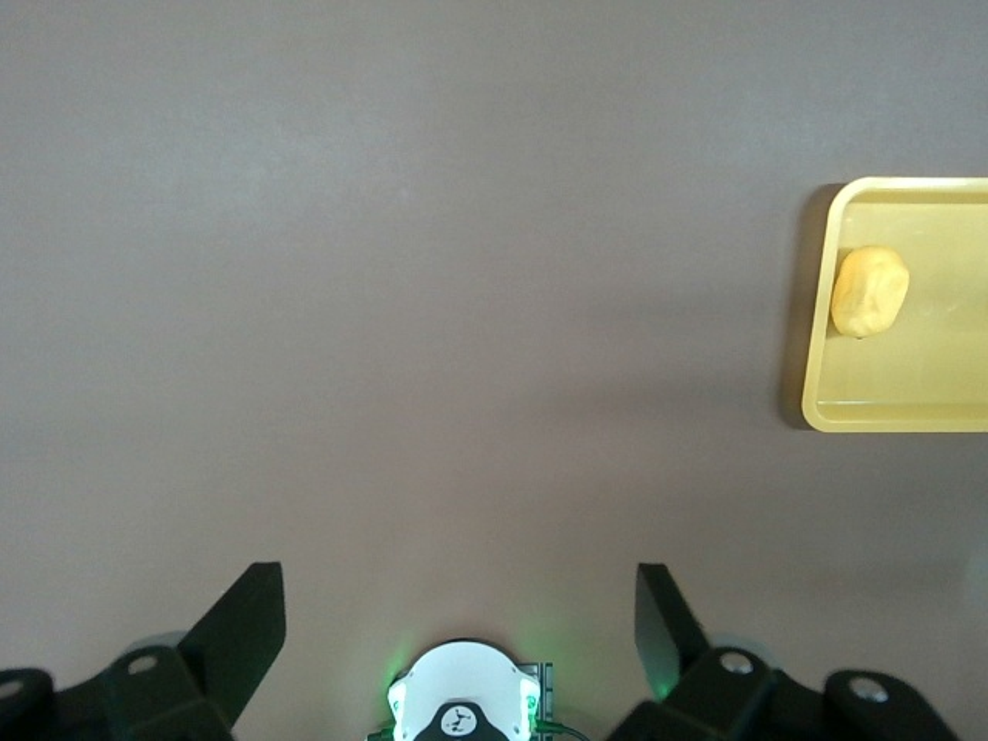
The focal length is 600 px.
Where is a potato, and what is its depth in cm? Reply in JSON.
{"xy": [872, 278], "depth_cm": 58.1}
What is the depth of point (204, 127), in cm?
58.3
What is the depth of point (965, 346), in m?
0.639
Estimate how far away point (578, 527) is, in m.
0.690
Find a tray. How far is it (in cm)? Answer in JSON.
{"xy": [914, 377], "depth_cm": 64.8}
